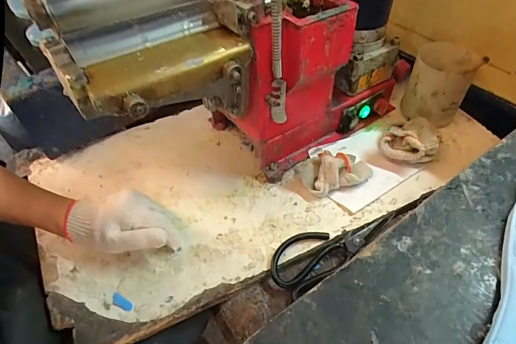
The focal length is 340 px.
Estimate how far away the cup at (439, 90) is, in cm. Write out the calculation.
Opposite edges: (445, 41), (409, 120)
True size ≈ 14.2 cm
Apparent size = sqrt((445 - 409)^2 + (120 - 41)^2) = 87 px
Distance from the camera = focal length * true size / apparent size = 340 * 14.2 / 87 = 55.5 cm
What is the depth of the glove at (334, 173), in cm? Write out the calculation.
Opposite edges: (301, 184), (366, 162)
True size ≈ 9.7 cm
Apparent size = sqrt((366 - 301)^2 + (184 - 162)^2) = 69 px
Distance from the camera = focal length * true size / apparent size = 340 * 9.7 / 69 = 47.8 cm
